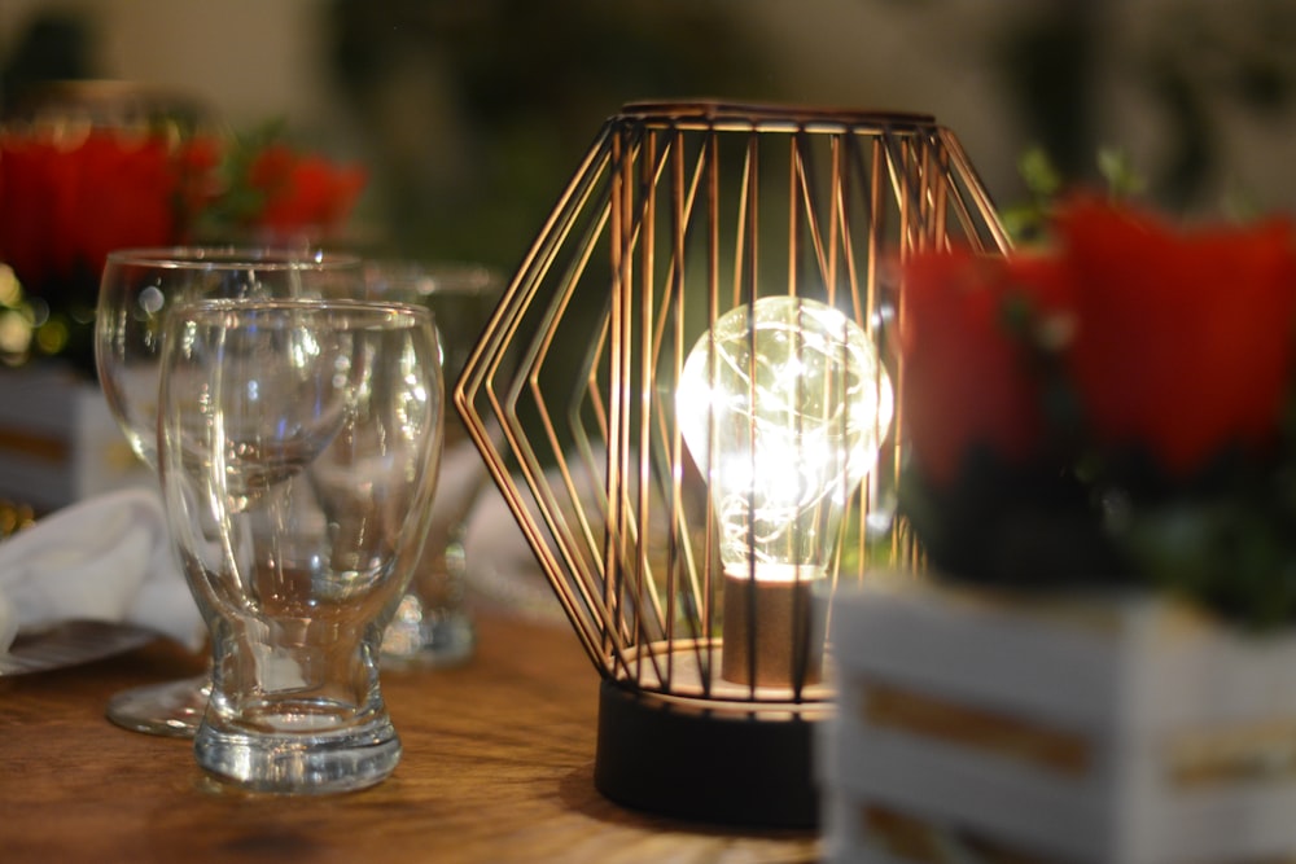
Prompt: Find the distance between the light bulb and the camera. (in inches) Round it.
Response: Roughly 29 inches.

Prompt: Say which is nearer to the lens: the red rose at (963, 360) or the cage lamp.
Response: The red rose.

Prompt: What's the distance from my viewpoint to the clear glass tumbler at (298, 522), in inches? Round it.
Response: Roughly 28 inches.

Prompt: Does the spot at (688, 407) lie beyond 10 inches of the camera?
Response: Yes.

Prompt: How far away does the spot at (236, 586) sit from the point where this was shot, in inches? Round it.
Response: Roughly 29 inches.

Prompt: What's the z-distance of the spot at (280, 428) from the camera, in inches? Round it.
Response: Roughly 28 inches.

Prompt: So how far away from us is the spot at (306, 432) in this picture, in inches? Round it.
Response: Roughly 28 inches.

